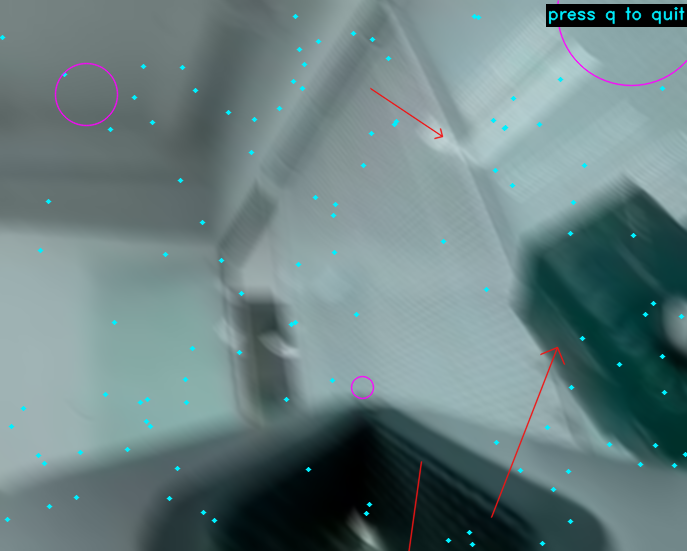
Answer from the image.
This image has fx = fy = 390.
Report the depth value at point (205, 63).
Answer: 2.32 m
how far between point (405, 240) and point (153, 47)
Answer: 2.19 m
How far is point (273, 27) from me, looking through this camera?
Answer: 1.92 m
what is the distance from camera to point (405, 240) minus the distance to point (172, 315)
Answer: -1.25 m
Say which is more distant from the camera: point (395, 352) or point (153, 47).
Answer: Point (153, 47)
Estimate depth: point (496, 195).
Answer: 0.79 m
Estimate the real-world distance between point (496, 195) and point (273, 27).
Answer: 1.82 m
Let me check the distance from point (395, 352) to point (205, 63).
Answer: 2.29 m
